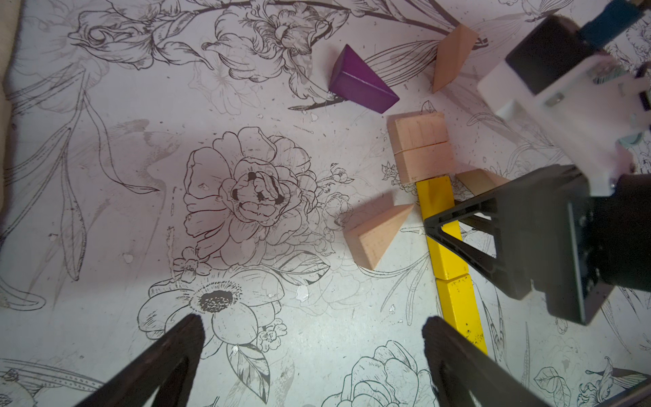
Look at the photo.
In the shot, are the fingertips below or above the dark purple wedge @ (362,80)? In the shot, the fingertips are below the dark purple wedge @ (362,80).
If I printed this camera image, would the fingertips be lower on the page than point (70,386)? No.
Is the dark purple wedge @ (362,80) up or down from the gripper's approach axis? Move up.
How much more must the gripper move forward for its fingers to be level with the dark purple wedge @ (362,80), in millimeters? Looks like 151 mm.
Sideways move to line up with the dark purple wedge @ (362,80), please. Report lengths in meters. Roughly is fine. It comes to 0.04 m to the right.
